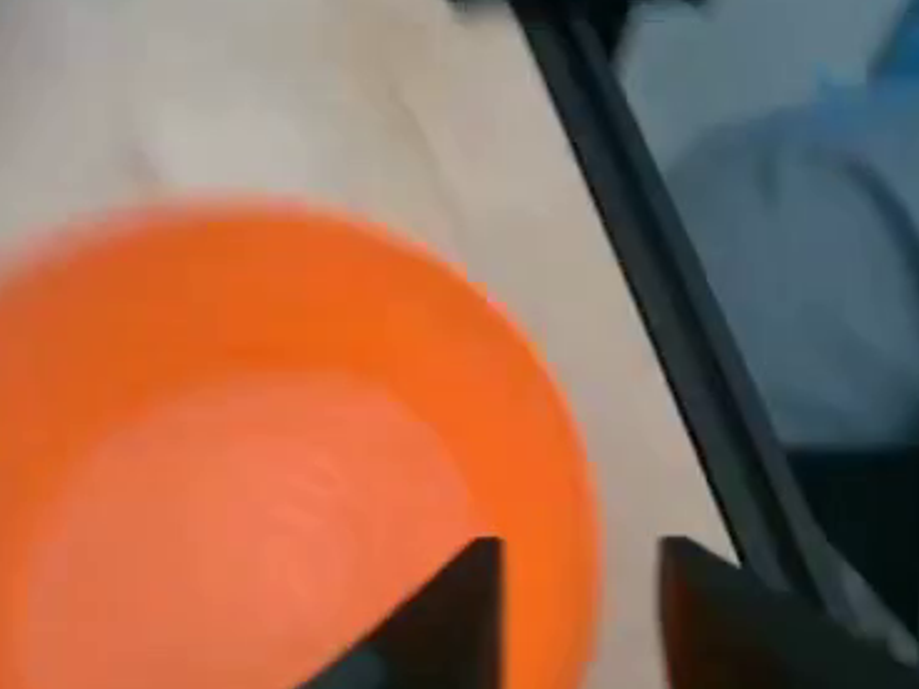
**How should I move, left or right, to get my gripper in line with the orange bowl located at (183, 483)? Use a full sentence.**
To center on the orange bowl located at (183, 483), the arm must translate left.

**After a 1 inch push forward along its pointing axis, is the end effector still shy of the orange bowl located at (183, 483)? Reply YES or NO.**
YES

